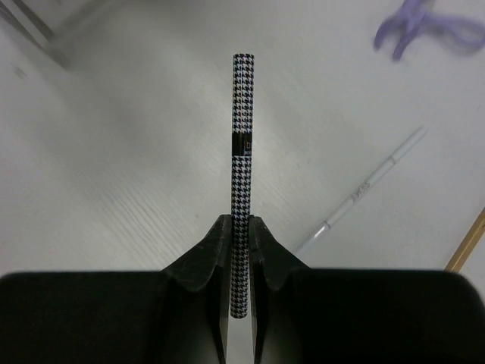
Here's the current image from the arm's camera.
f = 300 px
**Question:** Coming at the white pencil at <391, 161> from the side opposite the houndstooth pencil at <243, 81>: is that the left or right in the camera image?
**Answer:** Right

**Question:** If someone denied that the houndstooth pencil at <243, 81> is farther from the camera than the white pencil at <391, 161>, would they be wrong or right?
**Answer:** Right

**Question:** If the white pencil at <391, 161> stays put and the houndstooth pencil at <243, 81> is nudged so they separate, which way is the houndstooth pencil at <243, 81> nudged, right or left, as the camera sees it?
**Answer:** Left

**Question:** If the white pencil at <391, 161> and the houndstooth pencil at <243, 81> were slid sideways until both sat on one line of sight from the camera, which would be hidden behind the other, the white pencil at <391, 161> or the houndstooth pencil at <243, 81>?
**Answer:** The white pencil

